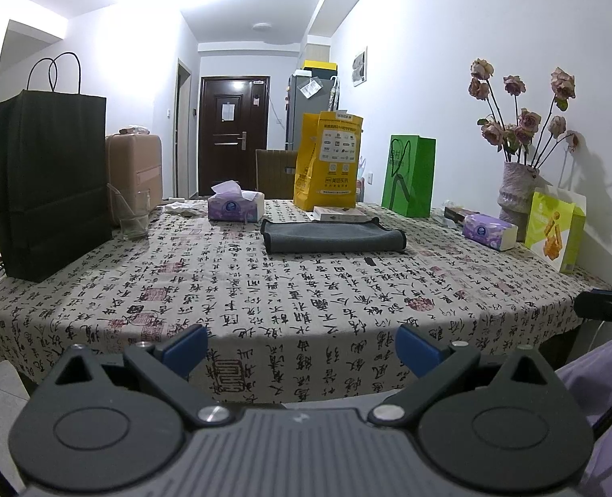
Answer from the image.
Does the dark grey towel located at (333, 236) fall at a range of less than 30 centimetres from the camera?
no
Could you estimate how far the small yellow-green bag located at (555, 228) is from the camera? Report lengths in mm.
564 millimetres
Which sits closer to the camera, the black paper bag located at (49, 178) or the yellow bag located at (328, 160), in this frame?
the black paper bag
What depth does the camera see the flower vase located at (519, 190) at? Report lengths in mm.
719 millimetres
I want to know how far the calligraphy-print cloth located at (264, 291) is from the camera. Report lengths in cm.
41.6 centimetres
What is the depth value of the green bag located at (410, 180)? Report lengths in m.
0.907 metres
